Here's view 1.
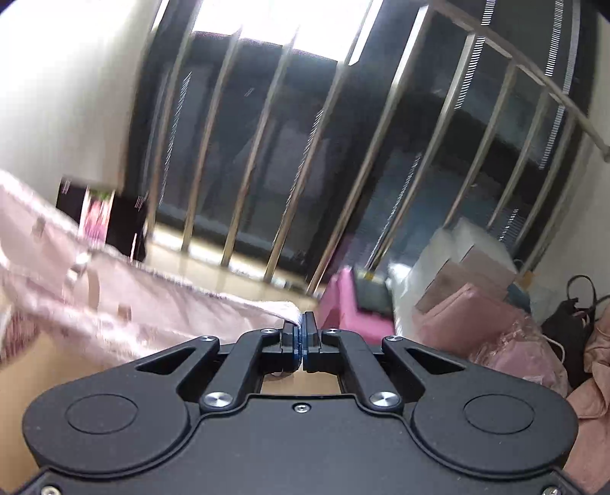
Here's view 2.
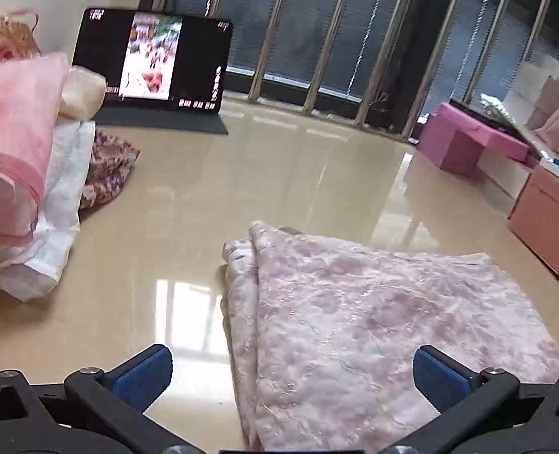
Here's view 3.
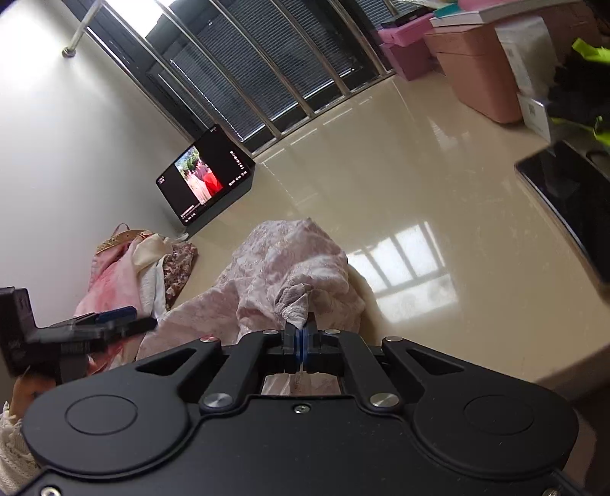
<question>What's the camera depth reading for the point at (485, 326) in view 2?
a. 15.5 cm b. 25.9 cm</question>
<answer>b</answer>
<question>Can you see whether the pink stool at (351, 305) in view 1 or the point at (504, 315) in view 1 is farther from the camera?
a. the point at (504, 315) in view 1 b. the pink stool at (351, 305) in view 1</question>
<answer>b</answer>
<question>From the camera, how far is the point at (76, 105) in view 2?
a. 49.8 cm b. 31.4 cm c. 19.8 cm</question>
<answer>b</answer>
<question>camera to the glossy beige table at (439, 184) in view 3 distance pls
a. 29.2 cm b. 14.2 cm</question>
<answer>a</answer>
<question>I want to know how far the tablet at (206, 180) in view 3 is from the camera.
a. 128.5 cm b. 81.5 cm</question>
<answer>b</answer>
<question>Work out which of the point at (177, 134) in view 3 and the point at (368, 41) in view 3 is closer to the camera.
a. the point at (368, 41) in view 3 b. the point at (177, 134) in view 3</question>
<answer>a</answer>
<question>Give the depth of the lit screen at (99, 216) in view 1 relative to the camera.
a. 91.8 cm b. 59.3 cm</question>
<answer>b</answer>
